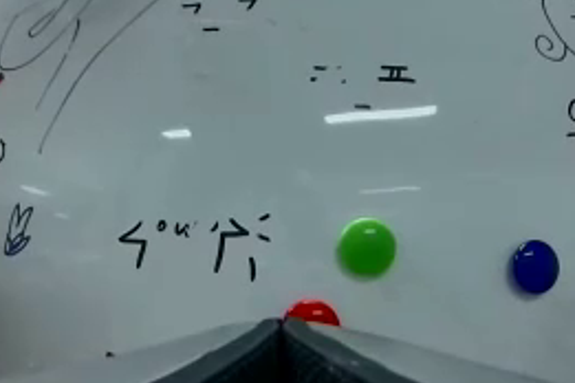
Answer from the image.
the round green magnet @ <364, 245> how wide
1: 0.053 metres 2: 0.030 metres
2
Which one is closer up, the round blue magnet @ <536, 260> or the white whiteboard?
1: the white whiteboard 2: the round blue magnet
2
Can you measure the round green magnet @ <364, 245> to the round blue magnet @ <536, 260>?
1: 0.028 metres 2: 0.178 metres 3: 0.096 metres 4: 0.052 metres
3
